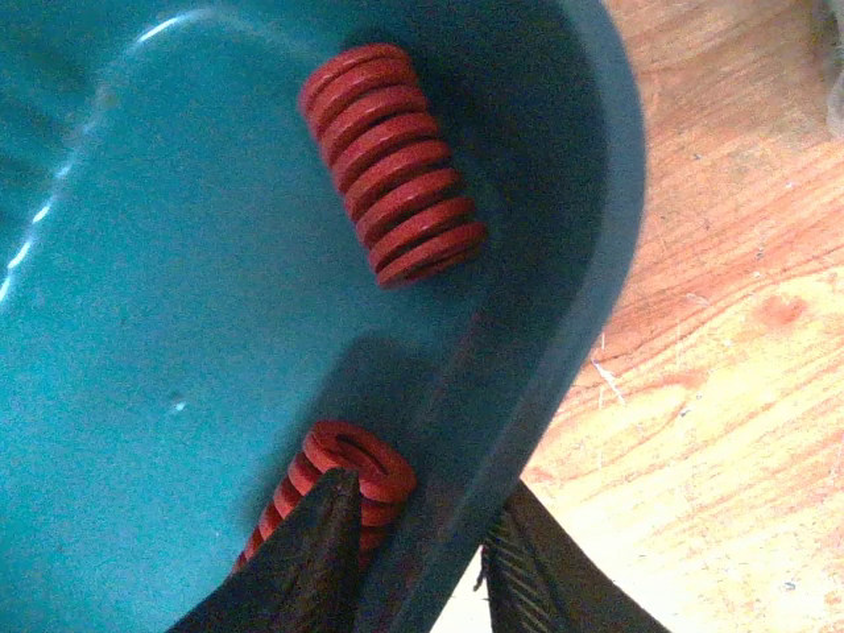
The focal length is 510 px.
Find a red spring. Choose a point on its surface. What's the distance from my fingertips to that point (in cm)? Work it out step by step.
Where the fingertips would meet: pixel (422, 490), depth ≈ 9.6 cm
Red spring: pixel (373, 128), depth ≈ 11.7 cm
Ahead = object depth - fingertip depth = 11.7 - 9.6 = 2.1 cm
Right of the fingertips ≈ -1.1 cm
Down from the fingertips ≈ -7.5 cm
Total distance = sqrt(ahead^2 + right^2 + down^2) = sqrt(2.1^2 + (-1.1)^2 + (-7.5)^2) = 7.9 cm
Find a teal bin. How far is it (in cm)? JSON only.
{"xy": [194, 310], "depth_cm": 14.9}
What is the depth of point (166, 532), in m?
0.149
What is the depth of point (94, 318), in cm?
15.3
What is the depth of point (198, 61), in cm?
14.5
